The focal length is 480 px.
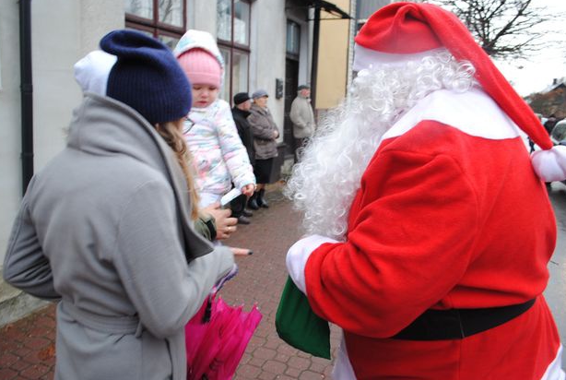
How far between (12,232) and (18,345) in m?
2.47

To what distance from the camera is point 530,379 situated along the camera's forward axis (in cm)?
148

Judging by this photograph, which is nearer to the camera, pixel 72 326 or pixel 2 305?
pixel 72 326

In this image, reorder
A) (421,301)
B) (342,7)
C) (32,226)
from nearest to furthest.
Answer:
(421,301), (32,226), (342,7)

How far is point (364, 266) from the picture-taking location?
1.27 meters

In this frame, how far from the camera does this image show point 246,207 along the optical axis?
8.05 meters

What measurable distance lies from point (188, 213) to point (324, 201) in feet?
1.44

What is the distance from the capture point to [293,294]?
1639 millimetres

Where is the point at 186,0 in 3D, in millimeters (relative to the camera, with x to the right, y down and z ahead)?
(-1383, -2720, 6943)

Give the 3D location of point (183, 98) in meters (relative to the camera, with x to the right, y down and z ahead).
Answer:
(-0.31, -0.29, 1.51)

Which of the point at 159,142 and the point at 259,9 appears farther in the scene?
the point at 259,9

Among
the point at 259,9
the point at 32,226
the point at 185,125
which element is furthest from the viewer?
the point at 259,9

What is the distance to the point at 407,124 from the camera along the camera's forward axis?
134cm

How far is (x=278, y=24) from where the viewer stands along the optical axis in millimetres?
9837

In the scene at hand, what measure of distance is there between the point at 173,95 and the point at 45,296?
32.7 inches

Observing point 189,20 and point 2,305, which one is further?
point 189,20

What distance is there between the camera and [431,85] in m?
1.41

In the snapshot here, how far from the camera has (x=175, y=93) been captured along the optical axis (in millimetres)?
1469

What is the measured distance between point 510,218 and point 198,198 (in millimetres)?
1030

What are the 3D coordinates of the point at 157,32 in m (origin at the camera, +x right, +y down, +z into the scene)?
(-1.69, -2.11, 6.51)

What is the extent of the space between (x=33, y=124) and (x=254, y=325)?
3189mm

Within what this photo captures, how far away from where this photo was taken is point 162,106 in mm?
1461

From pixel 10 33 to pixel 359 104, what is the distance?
3.41m
